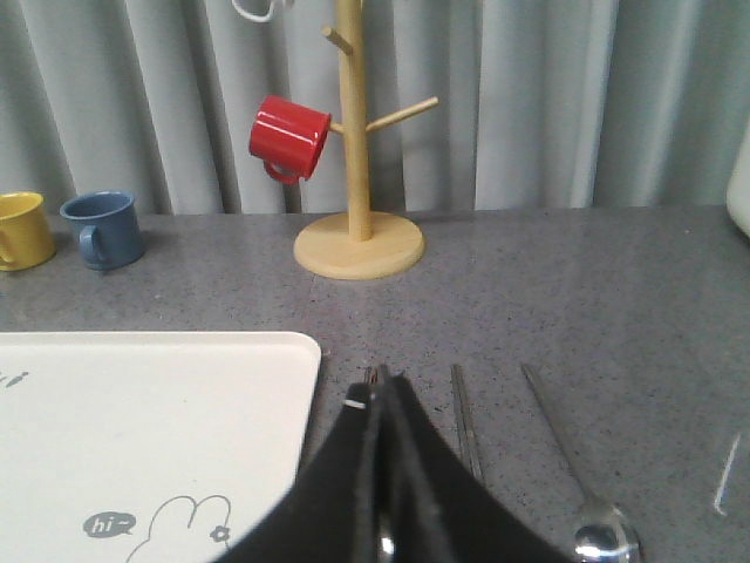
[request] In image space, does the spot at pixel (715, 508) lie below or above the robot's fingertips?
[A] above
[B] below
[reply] B
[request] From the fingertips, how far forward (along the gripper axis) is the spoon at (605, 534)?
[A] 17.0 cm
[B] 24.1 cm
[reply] A
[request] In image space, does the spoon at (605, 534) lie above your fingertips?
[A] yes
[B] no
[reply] B
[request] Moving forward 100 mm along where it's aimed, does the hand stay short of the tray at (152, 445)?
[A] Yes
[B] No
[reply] A
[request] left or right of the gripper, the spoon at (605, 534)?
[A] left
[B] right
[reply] B
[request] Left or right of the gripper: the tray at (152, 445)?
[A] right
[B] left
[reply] B
